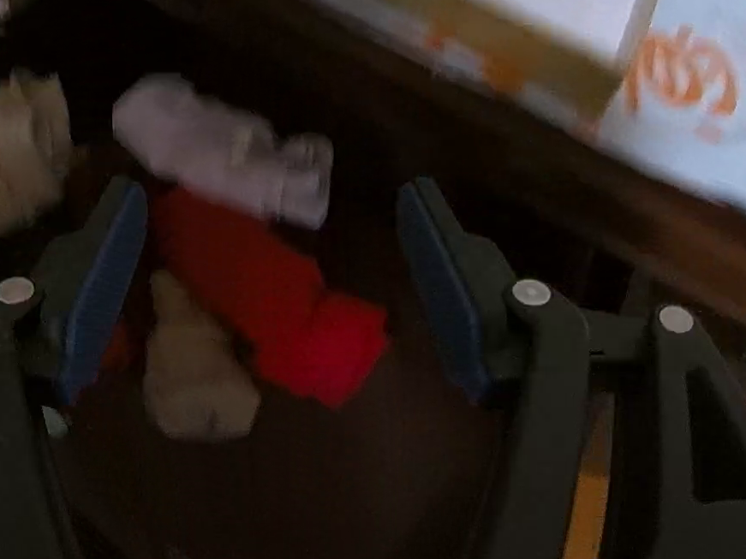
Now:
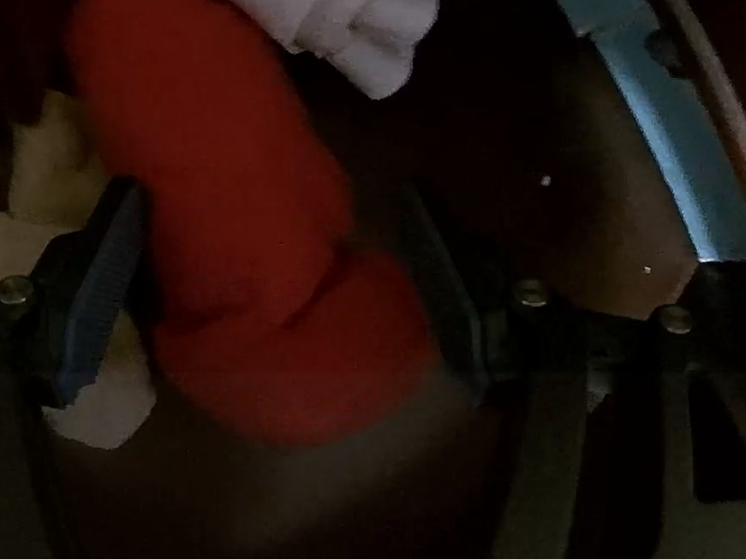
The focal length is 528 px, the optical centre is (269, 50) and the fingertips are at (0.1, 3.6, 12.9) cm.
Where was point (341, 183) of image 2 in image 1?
[314, 269]
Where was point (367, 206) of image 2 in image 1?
[334, 279]
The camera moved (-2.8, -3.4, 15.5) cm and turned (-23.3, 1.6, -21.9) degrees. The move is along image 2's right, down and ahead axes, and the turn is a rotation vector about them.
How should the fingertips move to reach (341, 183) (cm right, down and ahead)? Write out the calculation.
Match in image 1: (314, 269)
Lens distortion: too large to triangulate
Depth ≈ 12.9 cm
Right of the camera = (x − centre x) × depth ÷ focal length = (341 − 269) × 12.9 ÷ 528 = 1.8 cm
Down from the camera = (y − centre y) × depth ÷ focal length = (183 − 50) × 12.9 ÷ 528 = 3.2 cm
Offset = (right, down, depth) − fingertips = (1.8, 3.2, 12.9) − (0.1, 3.6, 12.9) = (1.7, -0.4, 0.0) cm
Between the fingers? yes
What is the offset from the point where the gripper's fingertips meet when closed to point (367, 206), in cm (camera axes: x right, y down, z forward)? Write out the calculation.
Match in image 1: (334, 279)
Lens distortion: too large to triangulate
Depth ≈ 15.3 cm
Right of the camera ≈ 2.9 cm
Down from the camera ≈ 4.7 cm
Offset = (right, down, depth) − fingertips = (2.9, 4.7, 15.3) − (0.1, 3.6, 12.9) = (2.8, 1.1, 2.4) cm
Between the fingers? no
